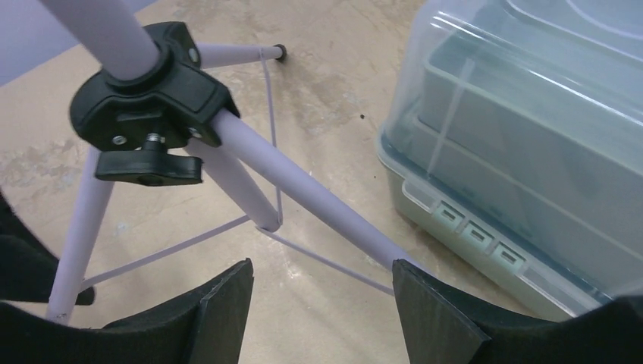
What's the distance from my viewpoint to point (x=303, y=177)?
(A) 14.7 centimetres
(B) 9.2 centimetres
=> A
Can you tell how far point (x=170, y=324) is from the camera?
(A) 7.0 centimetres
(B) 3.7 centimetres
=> A
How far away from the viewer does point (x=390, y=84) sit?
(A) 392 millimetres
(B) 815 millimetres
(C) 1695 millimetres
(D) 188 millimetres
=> A
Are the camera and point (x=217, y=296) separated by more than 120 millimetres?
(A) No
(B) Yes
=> A
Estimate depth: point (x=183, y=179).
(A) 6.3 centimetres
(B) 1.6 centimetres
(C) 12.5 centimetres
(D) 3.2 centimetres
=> C
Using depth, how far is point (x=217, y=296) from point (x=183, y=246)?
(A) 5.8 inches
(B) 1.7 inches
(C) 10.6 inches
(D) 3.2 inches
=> C
